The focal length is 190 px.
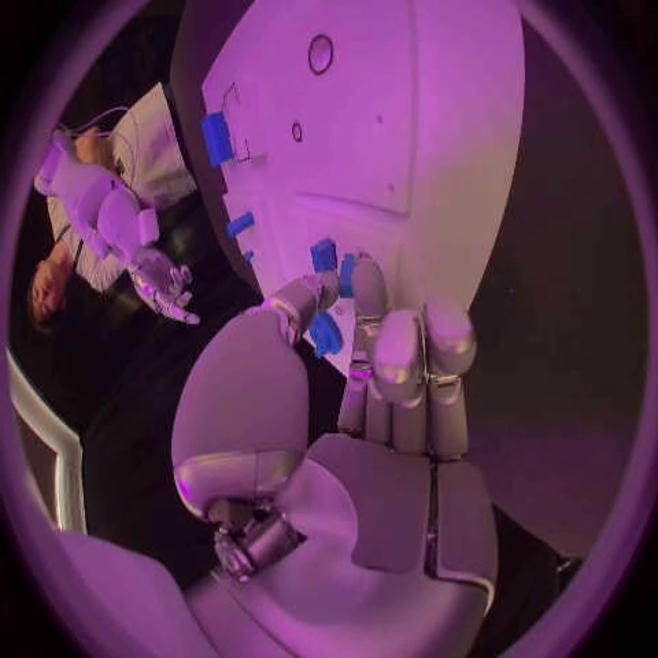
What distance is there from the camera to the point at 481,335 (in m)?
0.10

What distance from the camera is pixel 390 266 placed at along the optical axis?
0.12 meters

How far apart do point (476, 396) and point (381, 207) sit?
0.15m

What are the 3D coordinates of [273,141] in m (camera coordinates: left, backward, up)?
(0.054, -0.136, 0.140)

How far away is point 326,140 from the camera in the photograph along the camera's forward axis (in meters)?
0.10

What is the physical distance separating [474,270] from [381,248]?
63 mm

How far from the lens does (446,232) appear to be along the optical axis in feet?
0.29

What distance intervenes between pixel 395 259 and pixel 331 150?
2.91 inches

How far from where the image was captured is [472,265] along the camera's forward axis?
86mm

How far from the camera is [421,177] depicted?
81 millimetres

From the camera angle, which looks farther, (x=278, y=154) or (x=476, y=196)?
(x=278, y=154)

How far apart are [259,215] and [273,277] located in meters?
0.10

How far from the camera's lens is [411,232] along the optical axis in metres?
0.10

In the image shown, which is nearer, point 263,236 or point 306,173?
point 306,173

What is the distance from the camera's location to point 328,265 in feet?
0.48

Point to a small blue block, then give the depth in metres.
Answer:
[328, 333], 0.235 metres

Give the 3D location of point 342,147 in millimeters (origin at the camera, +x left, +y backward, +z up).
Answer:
(-7, -95, 90)

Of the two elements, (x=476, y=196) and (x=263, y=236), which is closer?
(x=476, y=196)
